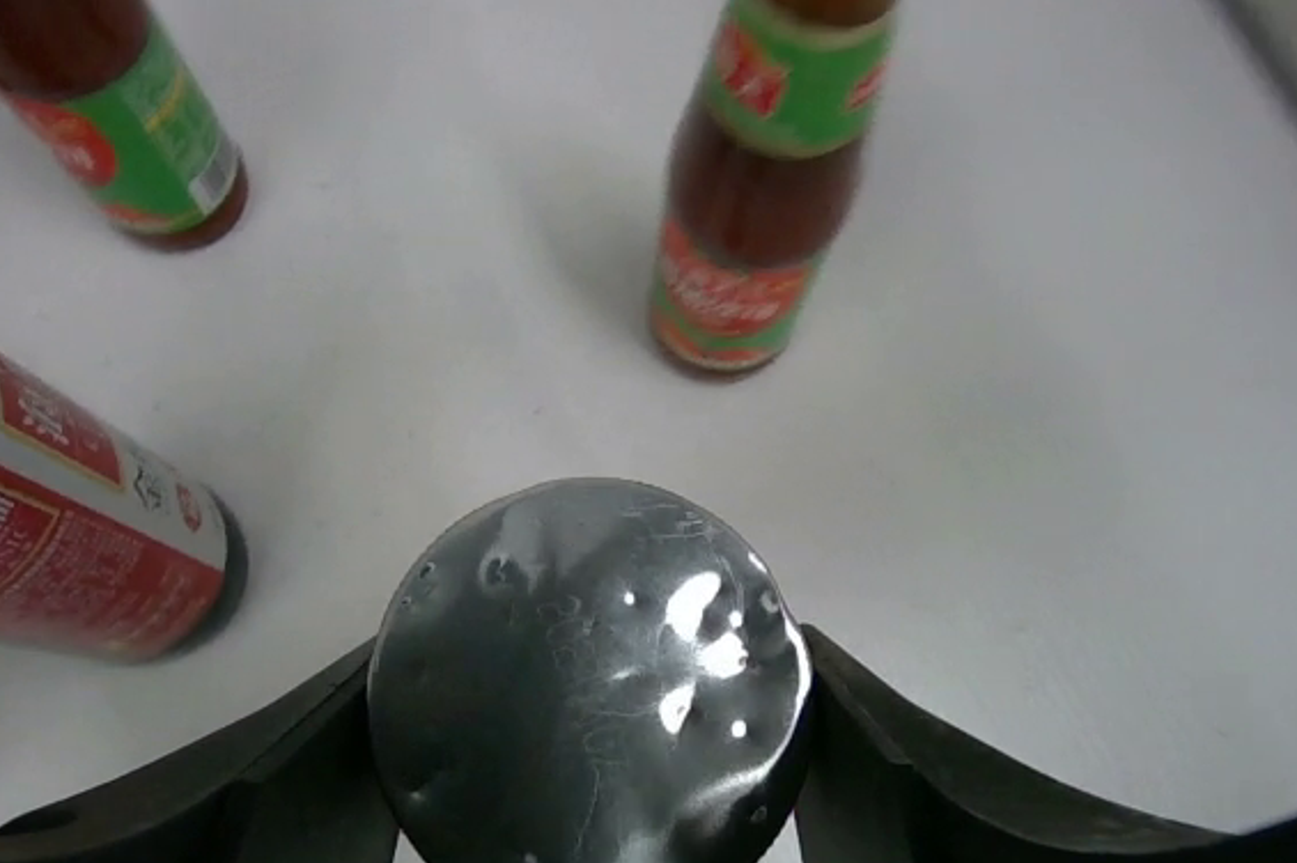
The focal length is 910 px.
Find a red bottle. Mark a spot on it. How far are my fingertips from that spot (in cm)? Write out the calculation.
Where the fingertips would meet: pixel (601, 649), depth ≈ 14.9 cm
Red bottle: pixel (74, 49), depth ≈ 24.0 cm
Ahead = object depth - fingertip depth = 24.0 - 14.9 = 9.1 cm
Right of the fingertips ≈ -14.4 cm
Down from the fingertips ≈ -14.9 cm
Straight-line distance = √(ahead² + right² + down²) = √(9.1² + (-14.4)² + (-14.9)²) = 22.6 cm
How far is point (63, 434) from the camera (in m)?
0.197
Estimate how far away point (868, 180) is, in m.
0.348
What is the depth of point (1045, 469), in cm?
32.5
